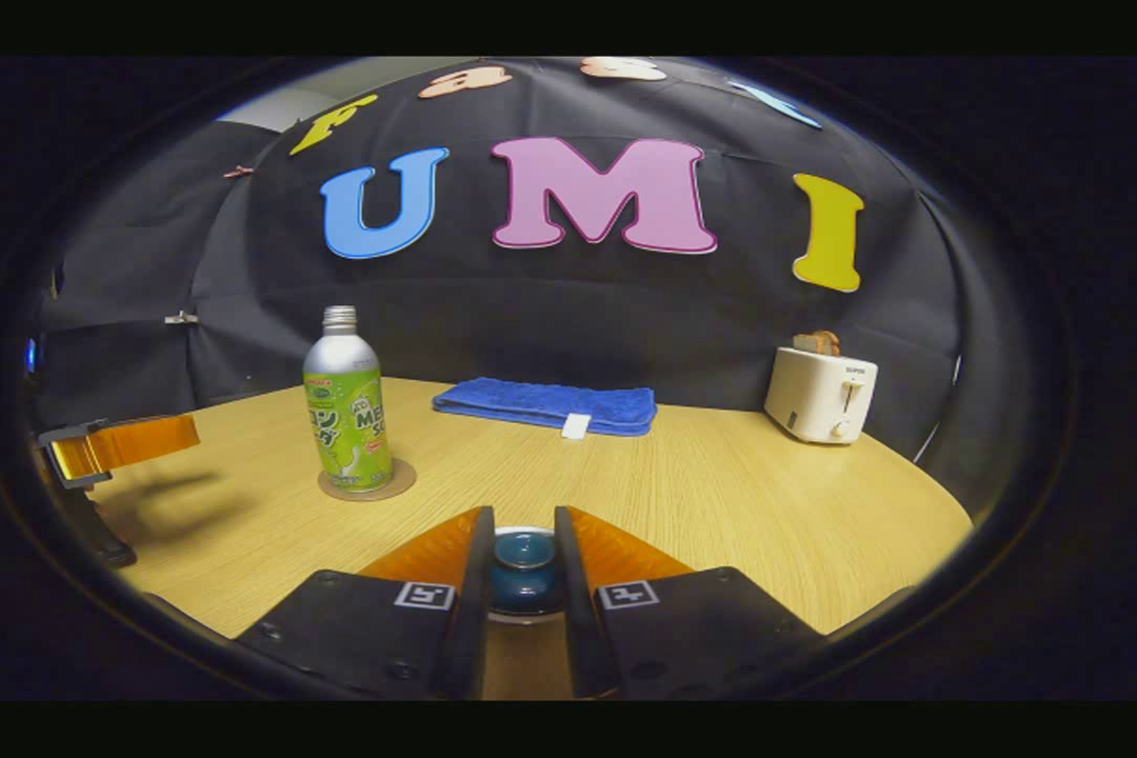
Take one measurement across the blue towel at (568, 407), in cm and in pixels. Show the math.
True size: about 35.2 cm
Opposite edges: (433, 399), (654, 413)
Apparent size = sqrt((654 - 433)^2 + (413 - 399)^2) = 221 px
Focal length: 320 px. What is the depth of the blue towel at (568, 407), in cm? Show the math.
Distance = focal length * true size / apparent size = 320 * 35.2 / 221 = 51.0 cm
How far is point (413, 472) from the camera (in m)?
0.287
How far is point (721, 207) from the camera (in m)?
0.325
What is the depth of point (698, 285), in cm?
42.3
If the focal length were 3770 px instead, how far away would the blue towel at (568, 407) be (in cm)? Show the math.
Distance = focal length * true size / apparent size = 3770 * 35.2 / 221 = 600.5 cm
